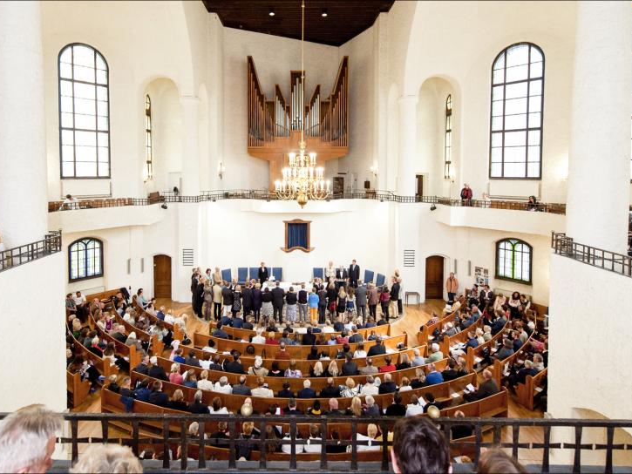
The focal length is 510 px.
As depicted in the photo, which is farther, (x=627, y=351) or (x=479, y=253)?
(x=479, y=253)

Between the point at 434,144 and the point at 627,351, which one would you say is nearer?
the point at 627,351

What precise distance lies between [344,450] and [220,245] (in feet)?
46.7

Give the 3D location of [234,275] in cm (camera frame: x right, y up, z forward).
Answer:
(-340, -161, 2104)

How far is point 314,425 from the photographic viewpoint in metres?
7.38

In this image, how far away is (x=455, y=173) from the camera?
19883 millimetres

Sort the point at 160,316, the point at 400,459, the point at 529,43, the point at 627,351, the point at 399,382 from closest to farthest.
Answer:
the point at 400,459
the point at 627,351
the point at 399,382
the point at 160,316
the point at 529,43

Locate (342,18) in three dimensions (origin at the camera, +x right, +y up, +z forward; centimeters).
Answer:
(105, 879, 2051)

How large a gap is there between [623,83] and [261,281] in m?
12.7

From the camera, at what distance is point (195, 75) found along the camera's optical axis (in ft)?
59.7

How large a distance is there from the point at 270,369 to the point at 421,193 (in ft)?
43.8

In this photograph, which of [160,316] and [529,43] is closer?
[160,316]

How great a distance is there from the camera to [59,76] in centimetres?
1630

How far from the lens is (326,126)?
21.3m

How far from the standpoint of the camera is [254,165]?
2278 centimetres

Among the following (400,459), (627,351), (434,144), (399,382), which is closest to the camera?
(400,459)

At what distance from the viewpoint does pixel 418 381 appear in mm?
9678

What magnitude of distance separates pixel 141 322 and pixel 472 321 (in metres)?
9.03

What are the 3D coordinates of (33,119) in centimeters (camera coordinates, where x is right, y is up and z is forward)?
(-469, 195, 836)

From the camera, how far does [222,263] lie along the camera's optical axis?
2086cm

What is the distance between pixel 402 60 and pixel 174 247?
1096 centimetres

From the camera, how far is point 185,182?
1944 centimetres

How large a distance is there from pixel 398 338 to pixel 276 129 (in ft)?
37.8
